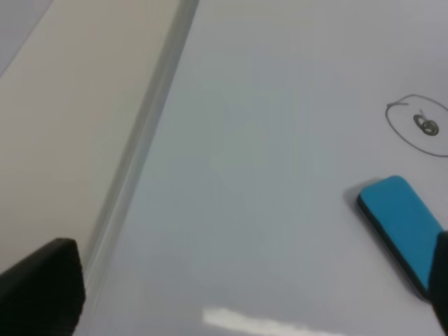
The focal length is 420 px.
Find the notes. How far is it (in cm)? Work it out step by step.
Position in the image: (422, 124)
Edge pixels: (416, 114), (436, 134)
Size in the image = √((436 - 416)² + (134 - 114)²) = 28 px
Actual size ≈ 2.8 cm
Distance from the camera = focal length · actual size / size in the image = 420 · 2.8 / 28 = 42.0 cm
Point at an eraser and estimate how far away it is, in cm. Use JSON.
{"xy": [402, 227], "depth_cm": 36.0}
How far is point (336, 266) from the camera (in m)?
0.354
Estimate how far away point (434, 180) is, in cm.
40.8
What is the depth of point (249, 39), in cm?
48.6
